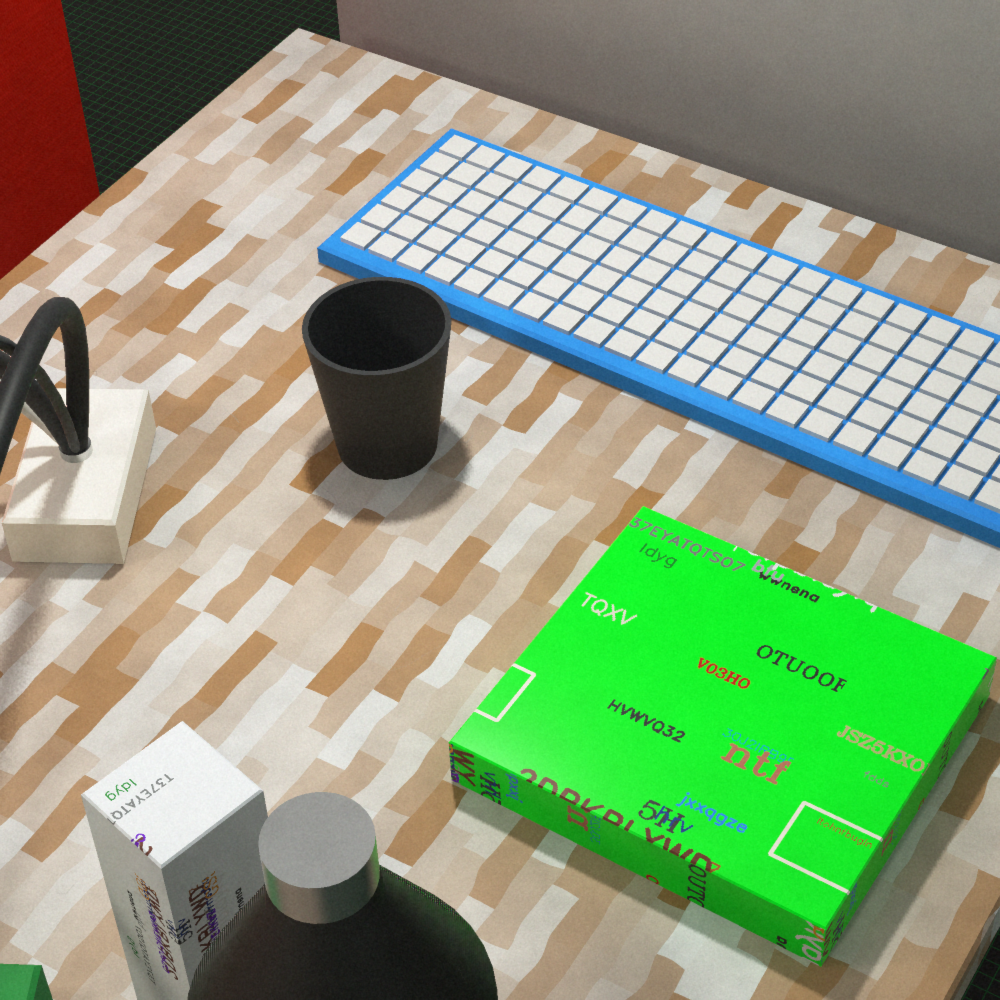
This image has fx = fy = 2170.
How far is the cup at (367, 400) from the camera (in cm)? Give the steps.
Real span ≈ 9.8 cm
Edge pixels: (359, 474), (382, 277)
Span in the image = √((382 − 359)² + (474 − 277)²) = 198 px
Depth = focal length × real span / span in the image = 2170 × 9.8 / 198 = 107.4 cm
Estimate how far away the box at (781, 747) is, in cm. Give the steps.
Real span ≈ 18.3 cm
Edge pixels: (543, 627), (914, 815)
Span in the image = √((914 − 543)² + (815 − 627)²) = 416 px
Depth = focal length × real span / span in the image = 2170 × 18.3 / 416 = 95.5 cm
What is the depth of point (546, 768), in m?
0.923
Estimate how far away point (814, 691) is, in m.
0.949
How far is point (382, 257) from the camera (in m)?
1.188
